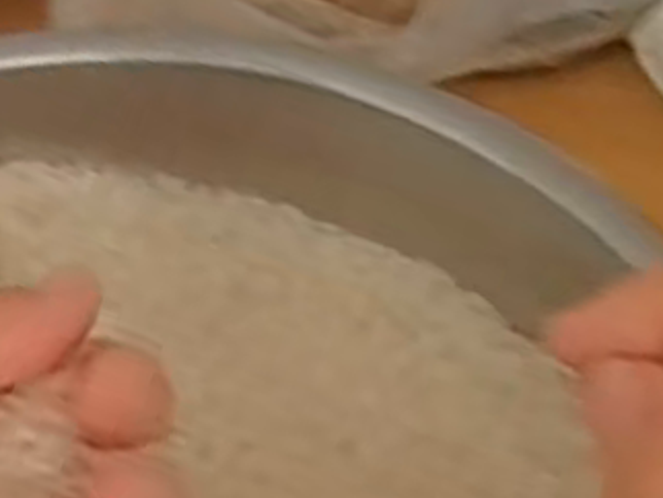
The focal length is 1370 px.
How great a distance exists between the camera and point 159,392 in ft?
0.779

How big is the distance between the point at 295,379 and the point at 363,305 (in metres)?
0.024

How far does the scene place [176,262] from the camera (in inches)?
13.40

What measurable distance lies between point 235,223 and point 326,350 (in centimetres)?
4.0

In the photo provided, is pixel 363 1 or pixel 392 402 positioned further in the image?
pixel 363 1

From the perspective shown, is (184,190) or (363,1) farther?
(363,1)

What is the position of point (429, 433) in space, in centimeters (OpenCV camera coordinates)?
(2.2, 4.1, 31.1)

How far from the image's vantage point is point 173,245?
34.1cm

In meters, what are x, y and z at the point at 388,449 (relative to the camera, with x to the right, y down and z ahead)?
(0.012, 0.045, 0.313)

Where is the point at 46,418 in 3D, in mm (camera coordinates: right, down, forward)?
(-48, 29, 232)

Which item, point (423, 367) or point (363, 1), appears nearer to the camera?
point (423, 367)

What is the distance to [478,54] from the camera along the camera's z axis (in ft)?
1.449

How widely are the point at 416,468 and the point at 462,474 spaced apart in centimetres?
1.1

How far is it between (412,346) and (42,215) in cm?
9.9

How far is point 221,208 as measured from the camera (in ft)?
1.124

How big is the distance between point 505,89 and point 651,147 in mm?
54

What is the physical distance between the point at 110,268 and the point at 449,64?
15.1 cm

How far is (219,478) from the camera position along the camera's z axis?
0.327 metres

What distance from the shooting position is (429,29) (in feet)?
1.451

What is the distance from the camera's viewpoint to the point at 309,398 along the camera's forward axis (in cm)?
32.5

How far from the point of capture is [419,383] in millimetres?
316
